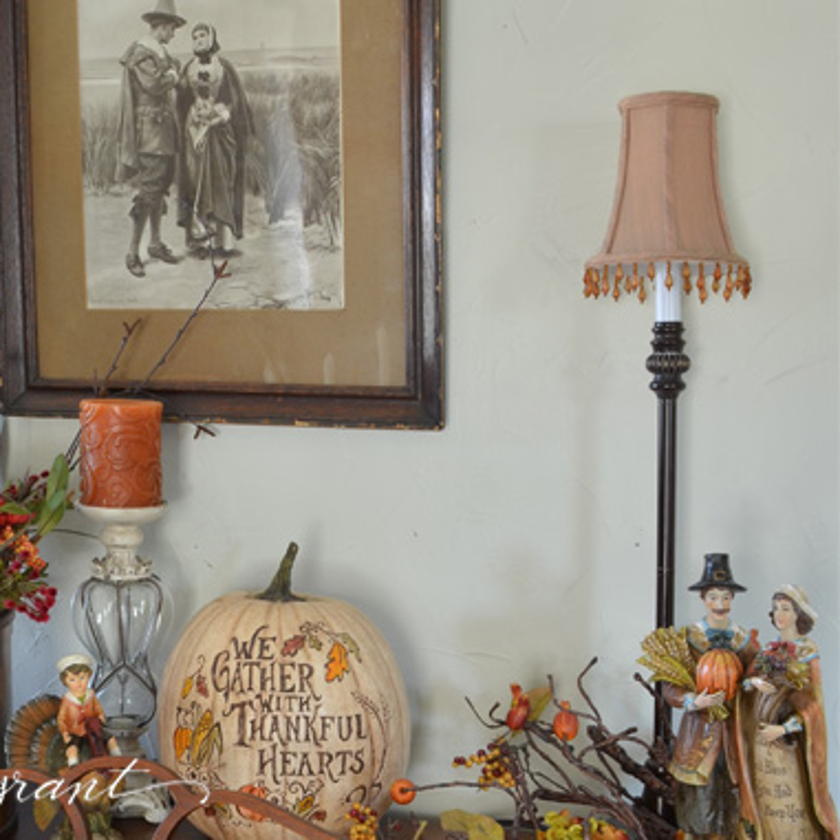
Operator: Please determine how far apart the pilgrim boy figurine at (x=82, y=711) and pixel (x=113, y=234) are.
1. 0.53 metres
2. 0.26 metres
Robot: 1.
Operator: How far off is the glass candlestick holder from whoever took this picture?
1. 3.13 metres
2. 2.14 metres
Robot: 2.
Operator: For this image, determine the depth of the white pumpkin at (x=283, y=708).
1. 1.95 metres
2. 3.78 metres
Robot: 1.
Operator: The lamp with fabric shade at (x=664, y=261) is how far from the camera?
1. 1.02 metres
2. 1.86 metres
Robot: 2.
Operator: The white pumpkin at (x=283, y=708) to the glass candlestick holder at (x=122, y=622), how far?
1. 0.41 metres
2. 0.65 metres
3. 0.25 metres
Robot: 3.
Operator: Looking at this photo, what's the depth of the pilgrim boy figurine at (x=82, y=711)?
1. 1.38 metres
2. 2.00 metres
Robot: 2.
